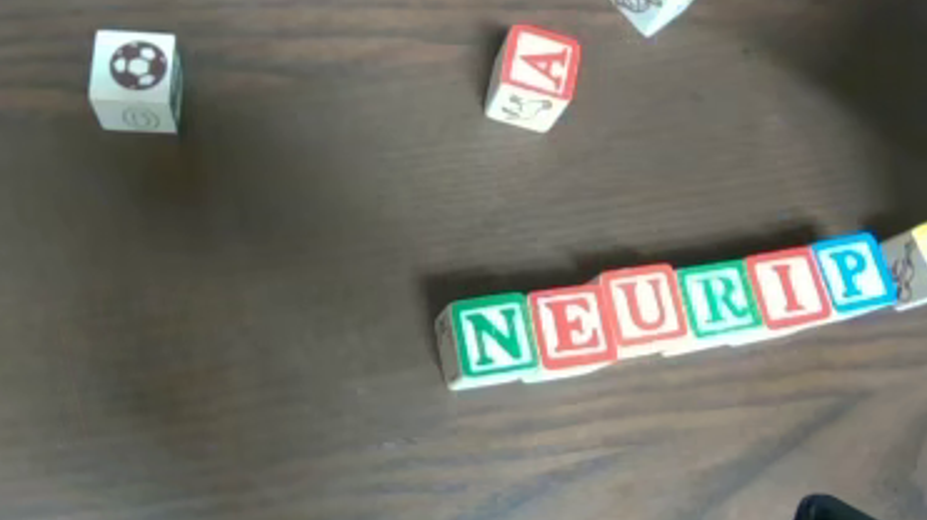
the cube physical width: 33 mm.
